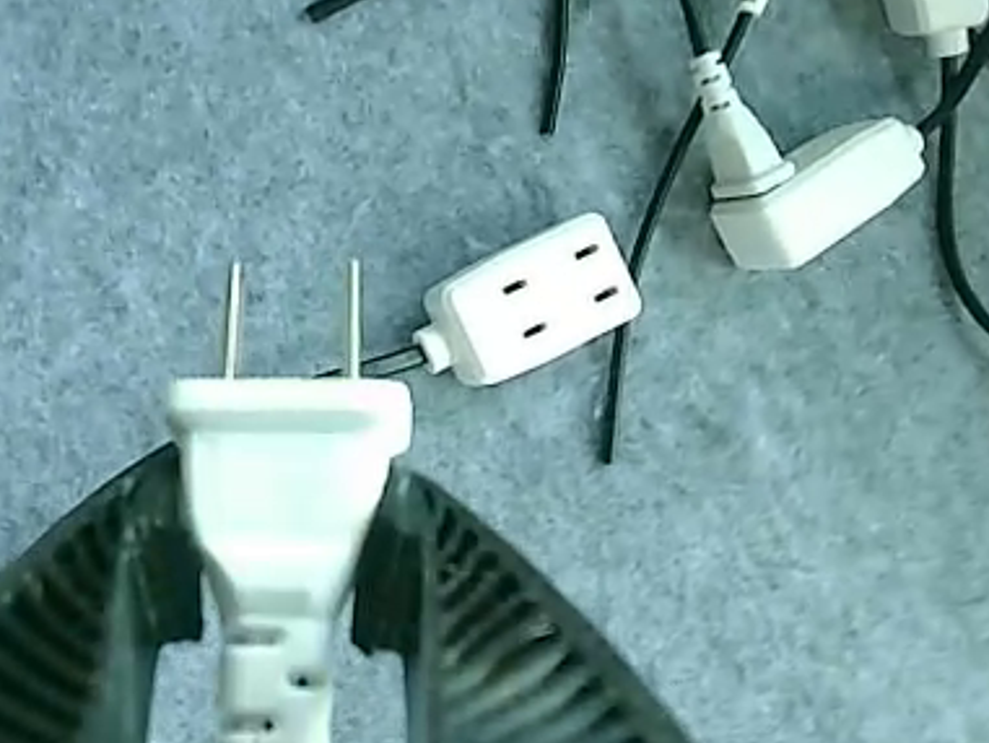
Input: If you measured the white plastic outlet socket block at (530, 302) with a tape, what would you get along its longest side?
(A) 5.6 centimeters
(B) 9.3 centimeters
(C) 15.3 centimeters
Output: (A)
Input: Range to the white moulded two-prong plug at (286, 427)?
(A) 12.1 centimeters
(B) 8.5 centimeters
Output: (A)
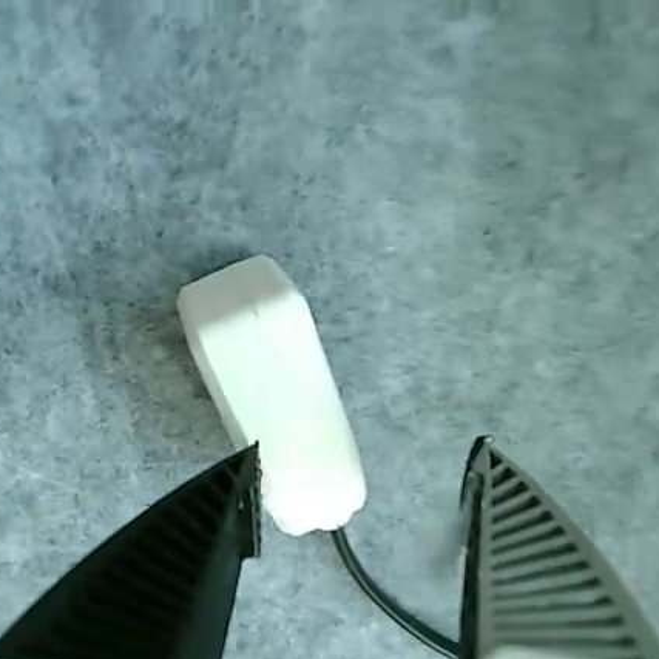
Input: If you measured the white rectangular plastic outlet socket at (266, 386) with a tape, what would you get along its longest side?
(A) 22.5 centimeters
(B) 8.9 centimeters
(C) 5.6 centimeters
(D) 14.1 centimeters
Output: (C)
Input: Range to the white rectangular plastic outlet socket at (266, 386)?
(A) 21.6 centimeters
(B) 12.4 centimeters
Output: (B)
